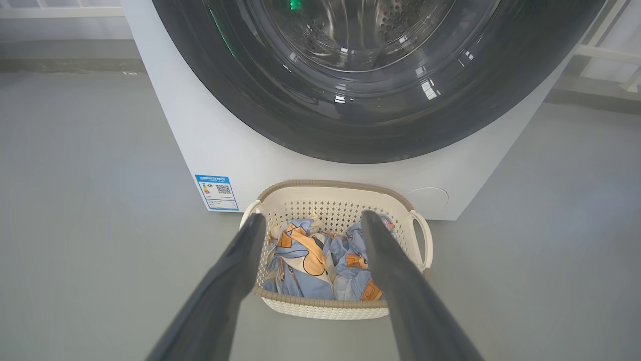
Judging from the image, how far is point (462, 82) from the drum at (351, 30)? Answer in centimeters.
Approx. 16.0 centimeters

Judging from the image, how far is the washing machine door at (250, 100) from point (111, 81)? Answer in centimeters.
Approx. 99.3 centimeters

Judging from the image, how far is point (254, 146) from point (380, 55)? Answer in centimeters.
Approx. 23.9 centimeters

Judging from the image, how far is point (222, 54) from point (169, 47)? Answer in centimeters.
Approx. 7.7 centimeters

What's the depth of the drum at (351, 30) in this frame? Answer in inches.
Approx. 13.0 inches

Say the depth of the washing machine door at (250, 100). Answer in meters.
Approx. 0.321 meters

